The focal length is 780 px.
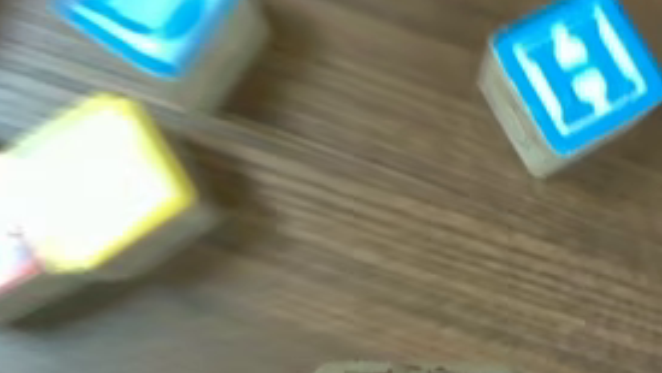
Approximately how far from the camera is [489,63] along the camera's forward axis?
0.576ft

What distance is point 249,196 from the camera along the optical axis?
0.657 ft

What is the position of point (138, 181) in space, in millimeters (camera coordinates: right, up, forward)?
(-40, 1, 171)

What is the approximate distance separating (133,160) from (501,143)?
8.9cm

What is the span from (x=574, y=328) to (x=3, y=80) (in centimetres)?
15.8

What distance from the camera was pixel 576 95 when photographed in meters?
0.165

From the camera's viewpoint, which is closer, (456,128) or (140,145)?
(140,145)

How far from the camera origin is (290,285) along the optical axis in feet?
0.641

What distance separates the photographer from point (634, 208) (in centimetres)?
19.1

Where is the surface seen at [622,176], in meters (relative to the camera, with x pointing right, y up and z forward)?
(0.075, 0.002, 0.192)

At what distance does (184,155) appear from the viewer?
19.8 centimetres

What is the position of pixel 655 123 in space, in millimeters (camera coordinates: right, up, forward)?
(84, 16, 194)

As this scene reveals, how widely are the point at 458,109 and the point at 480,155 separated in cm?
1.3

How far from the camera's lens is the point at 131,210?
0.561 feet

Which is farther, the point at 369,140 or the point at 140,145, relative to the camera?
the point at 369,140

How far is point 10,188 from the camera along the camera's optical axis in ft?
0.570

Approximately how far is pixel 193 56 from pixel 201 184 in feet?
0.112

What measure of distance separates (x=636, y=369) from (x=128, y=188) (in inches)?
4.94

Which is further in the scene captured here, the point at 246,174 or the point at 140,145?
the point at 246,174

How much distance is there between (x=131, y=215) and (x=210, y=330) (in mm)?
40

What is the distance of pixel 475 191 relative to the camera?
19.5 centimetres
